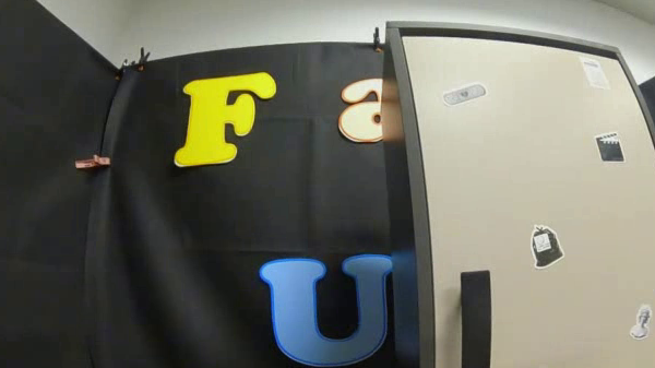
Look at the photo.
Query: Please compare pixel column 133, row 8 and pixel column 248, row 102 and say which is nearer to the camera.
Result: pixel column 248, row 102
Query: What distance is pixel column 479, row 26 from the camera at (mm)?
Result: roughly 456 mm
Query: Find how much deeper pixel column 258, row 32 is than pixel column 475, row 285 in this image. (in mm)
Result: roughly 786 mm
